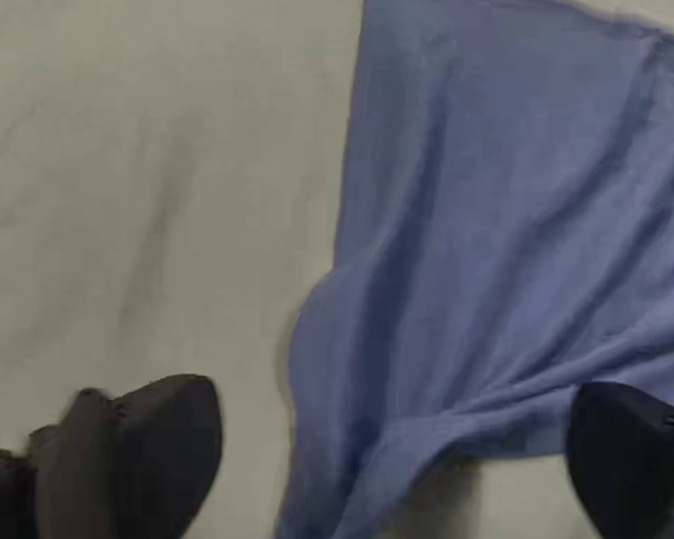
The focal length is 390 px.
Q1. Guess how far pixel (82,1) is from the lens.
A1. 14.7 inches

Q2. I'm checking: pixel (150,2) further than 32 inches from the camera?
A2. no

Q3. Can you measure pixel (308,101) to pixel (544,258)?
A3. 7.0 inches

